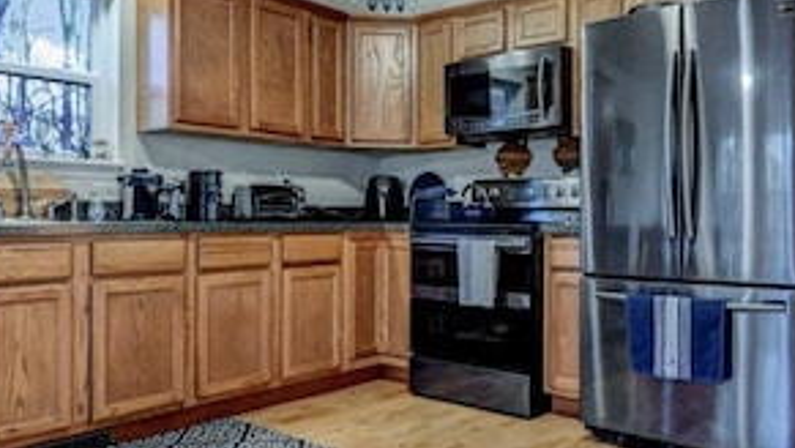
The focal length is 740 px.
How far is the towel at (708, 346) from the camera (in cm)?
283.8
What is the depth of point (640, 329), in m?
3.002
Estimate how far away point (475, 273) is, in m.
3.781
